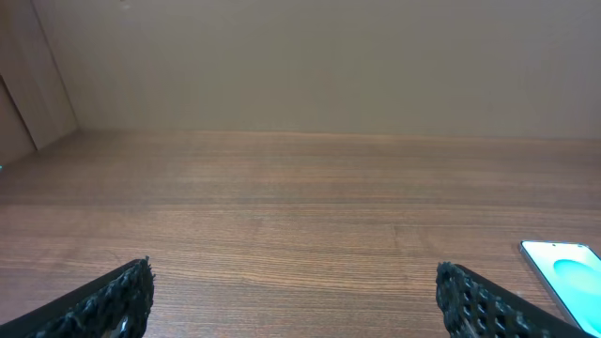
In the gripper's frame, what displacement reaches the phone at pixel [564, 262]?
Right by 0.276 metres; down by 0.152 metres; forward by 0.170 metres
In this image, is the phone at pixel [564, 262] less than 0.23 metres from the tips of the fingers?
No
